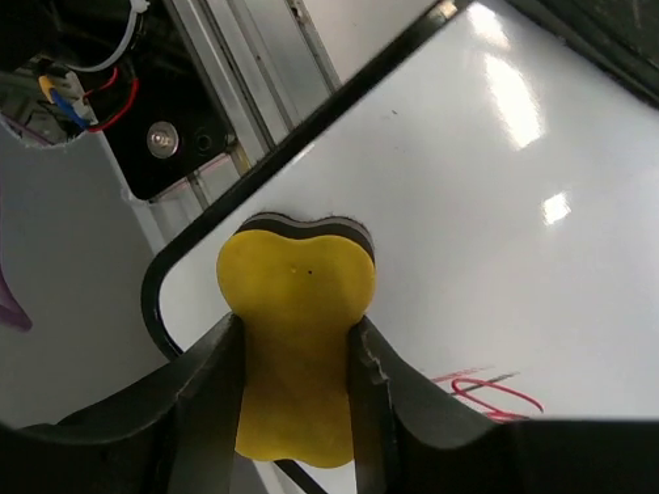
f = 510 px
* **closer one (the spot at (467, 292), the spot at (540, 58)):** The spot at (540, 58)
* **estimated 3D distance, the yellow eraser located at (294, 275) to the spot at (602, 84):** 88 mm
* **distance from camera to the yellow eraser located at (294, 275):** 128 mm
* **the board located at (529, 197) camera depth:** 136 mm
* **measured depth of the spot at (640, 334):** 145 mm
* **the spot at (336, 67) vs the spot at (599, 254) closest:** The spot at (599, 254)
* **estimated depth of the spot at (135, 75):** 284 mm
